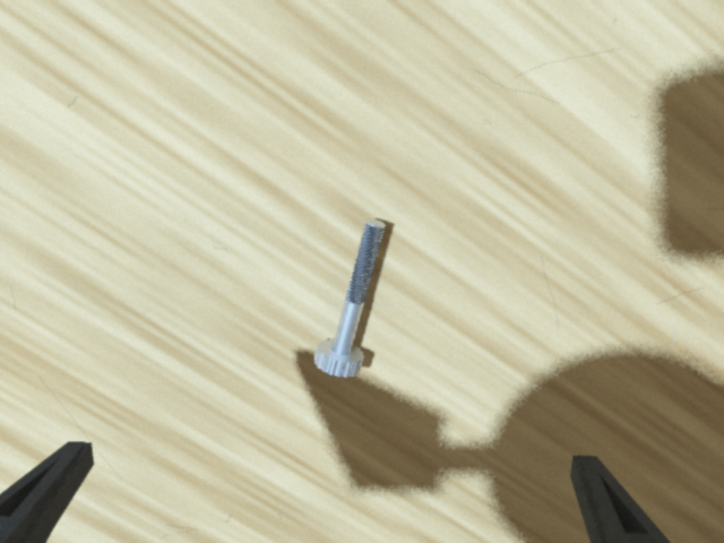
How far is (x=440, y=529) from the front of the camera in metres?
0.233

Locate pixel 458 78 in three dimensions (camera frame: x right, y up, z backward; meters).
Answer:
(0.022, 0.045, -0.189)

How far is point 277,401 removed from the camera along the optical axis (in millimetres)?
220

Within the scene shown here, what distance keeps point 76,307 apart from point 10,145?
42 mm

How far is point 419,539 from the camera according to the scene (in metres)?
0.235

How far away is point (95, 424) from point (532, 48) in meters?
0.148

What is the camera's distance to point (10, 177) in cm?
20.0

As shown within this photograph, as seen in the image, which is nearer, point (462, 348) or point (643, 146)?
point (643, 146)

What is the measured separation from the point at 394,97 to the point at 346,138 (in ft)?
0.048

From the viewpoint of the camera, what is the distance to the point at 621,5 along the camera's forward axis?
0.182m

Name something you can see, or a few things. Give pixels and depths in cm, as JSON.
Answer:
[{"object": "bolt", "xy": [342, 346], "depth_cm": 20.4}]

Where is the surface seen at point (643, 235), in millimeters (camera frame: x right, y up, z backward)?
(70, 9, -201)

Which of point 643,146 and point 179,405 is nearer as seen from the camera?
point 643,146

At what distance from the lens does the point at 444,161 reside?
19.6 cm

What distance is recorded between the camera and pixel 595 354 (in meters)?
0.213

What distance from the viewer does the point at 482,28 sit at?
0.605 feet

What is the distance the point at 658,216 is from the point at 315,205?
0.085 meters
